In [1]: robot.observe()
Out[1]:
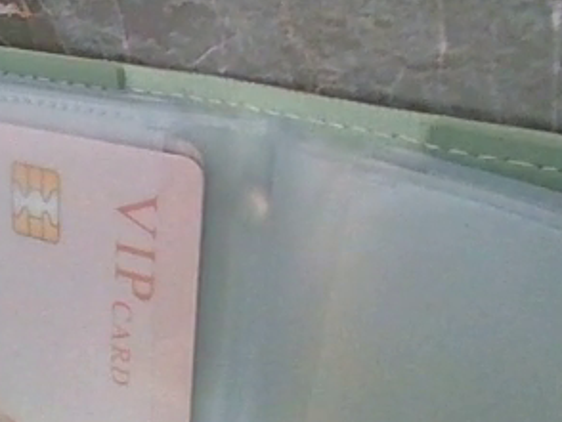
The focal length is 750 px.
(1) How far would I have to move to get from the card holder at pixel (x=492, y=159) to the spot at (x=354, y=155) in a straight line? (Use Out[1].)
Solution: 16 millimetres or so.
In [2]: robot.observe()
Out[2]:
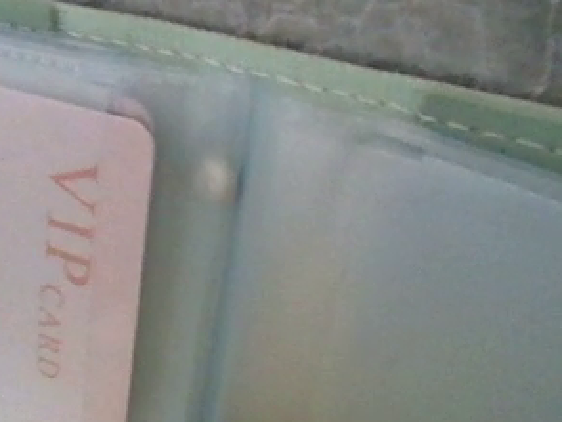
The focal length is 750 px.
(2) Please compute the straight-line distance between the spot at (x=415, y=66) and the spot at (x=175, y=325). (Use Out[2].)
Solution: It's about 43 millimetres.
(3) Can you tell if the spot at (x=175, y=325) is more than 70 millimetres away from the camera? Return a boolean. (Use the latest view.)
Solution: true
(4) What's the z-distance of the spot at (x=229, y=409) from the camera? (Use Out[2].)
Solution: The camera is 95 millimetres from the spot at (x=229, y=409).
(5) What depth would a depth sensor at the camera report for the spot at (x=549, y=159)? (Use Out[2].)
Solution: I'd say 74 millimetres.
